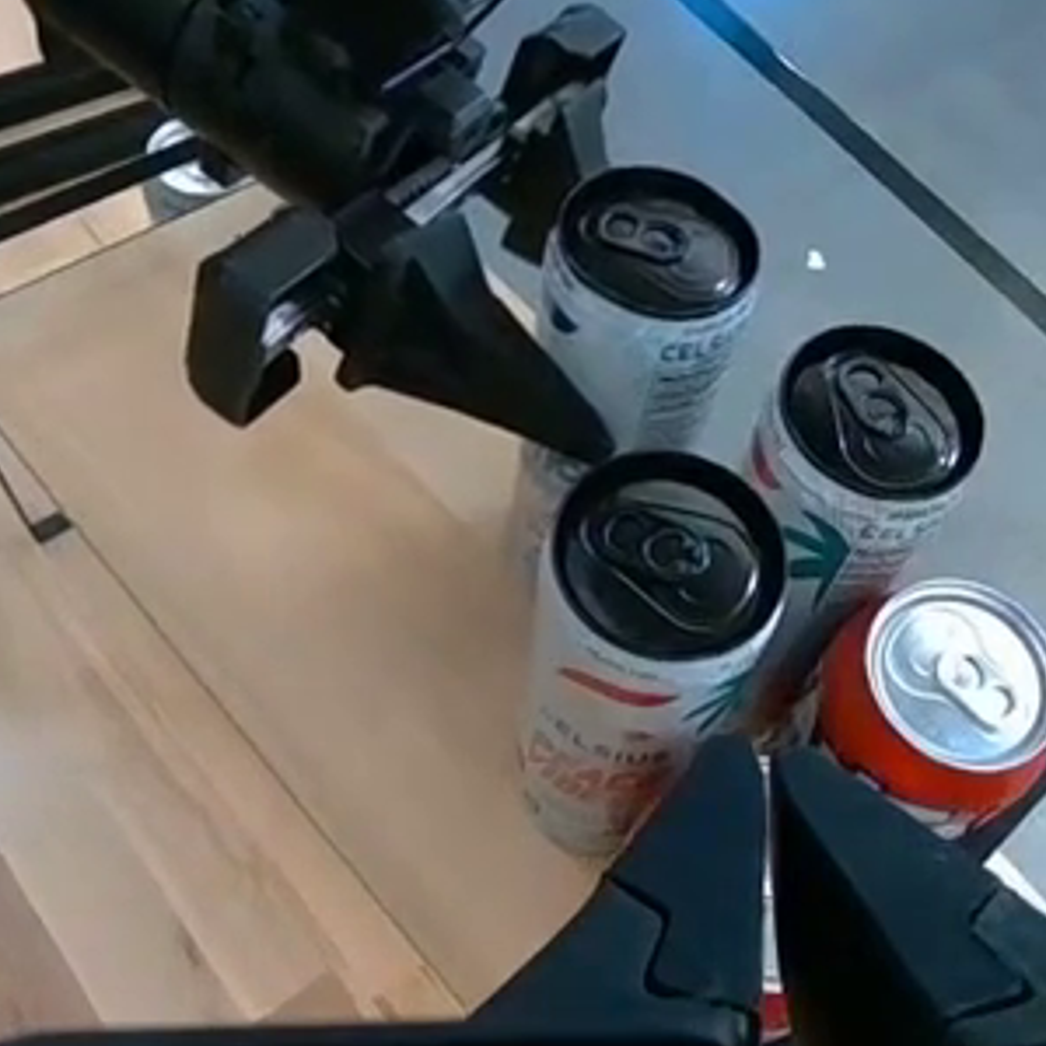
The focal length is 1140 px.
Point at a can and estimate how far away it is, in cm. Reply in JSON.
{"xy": [666, 550], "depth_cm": 25.8}
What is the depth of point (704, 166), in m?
2.00
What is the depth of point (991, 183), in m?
2.11
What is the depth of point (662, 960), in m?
0.06
